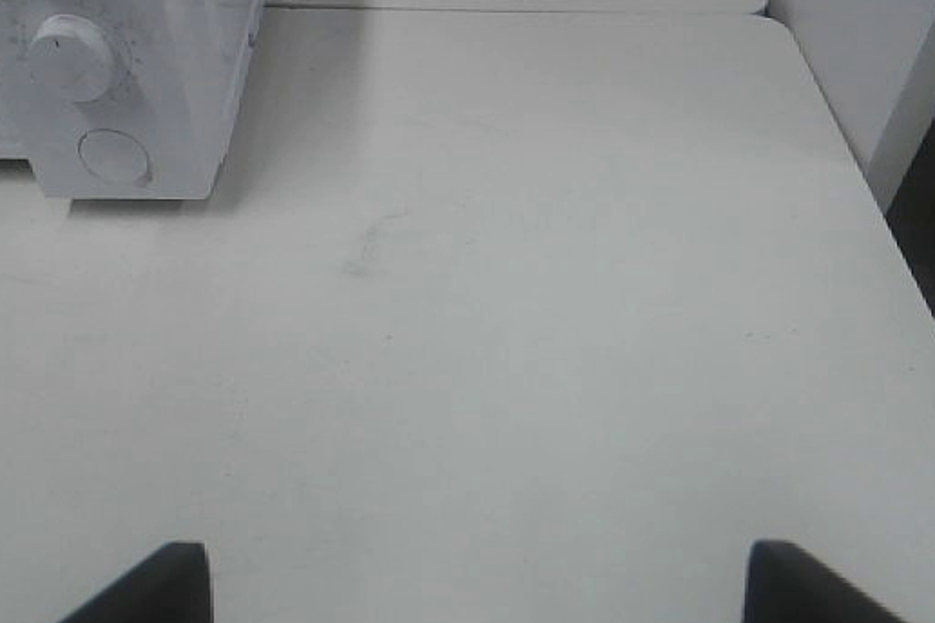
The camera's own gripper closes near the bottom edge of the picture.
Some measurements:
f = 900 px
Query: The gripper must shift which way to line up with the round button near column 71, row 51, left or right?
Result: Left
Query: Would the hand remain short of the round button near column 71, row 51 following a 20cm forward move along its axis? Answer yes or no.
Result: Yes
